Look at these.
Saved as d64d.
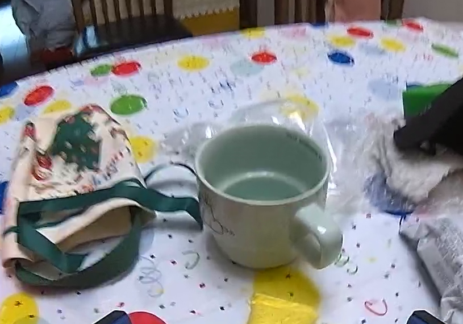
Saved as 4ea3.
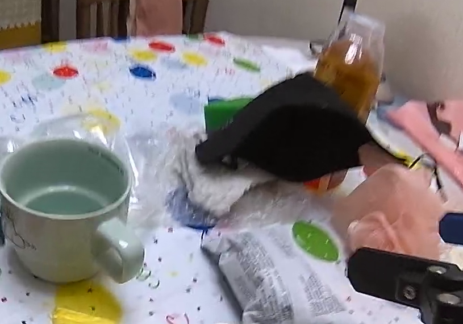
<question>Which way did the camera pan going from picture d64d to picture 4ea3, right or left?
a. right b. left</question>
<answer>a. right</answer>
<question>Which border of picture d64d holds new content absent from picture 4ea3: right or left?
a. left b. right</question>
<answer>a. left</answer>
